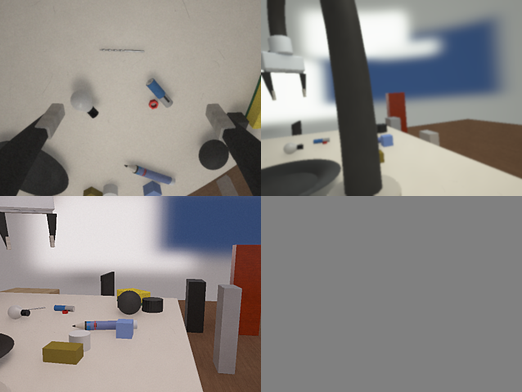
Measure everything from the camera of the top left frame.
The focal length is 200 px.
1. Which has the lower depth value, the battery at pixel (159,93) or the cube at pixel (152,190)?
battery
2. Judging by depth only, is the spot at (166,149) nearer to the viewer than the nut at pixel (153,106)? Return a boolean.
False
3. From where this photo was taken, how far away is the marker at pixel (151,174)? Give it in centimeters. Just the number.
37.8
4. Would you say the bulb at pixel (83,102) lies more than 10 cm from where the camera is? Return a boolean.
True
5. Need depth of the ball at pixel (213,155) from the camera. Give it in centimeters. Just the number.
31.7
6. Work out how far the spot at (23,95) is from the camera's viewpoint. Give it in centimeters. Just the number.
29.4
